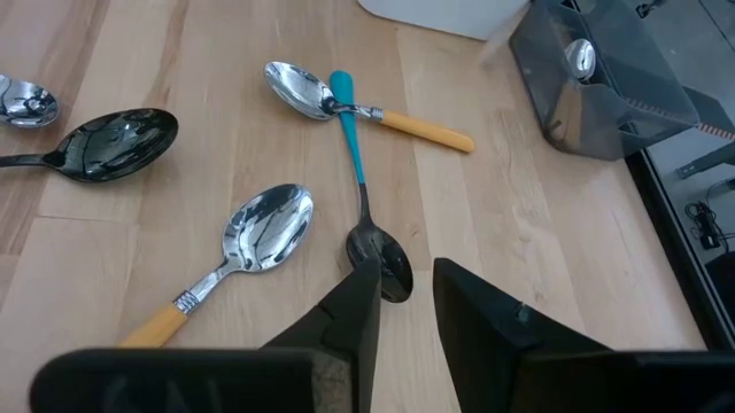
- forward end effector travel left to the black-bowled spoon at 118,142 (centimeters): 10.5
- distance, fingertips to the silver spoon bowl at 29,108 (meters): 0.223
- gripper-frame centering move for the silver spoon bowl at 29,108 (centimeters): 19.2 left, then 3.7 up
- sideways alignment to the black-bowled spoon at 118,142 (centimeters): 14.7 left
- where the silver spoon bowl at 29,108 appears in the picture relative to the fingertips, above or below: above
